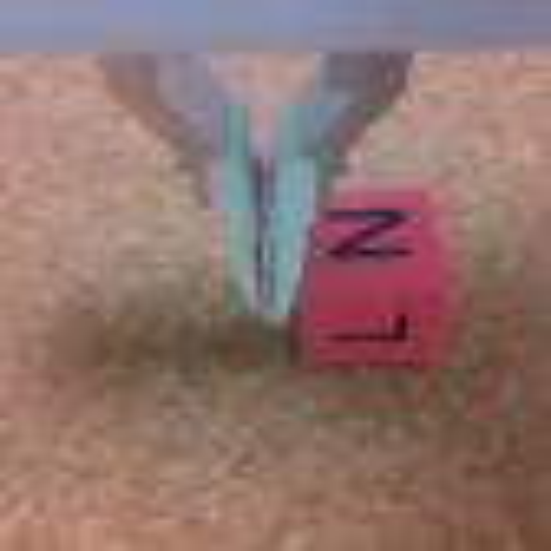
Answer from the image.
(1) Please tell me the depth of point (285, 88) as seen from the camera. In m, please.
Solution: Point (285, 88) lies at roughly 0.267 metres from the camera.
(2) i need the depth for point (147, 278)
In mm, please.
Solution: The depth of point (147, 278) is 216 millimetres.
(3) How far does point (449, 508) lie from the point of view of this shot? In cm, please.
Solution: Point (449, 508) appears at a camera distance of 16.6 centimetres.
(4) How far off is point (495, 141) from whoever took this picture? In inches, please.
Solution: Point (495, 141) sits 9.5 inches from the camera.
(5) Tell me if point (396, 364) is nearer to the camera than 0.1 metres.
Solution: No
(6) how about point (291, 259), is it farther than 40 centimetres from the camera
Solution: No
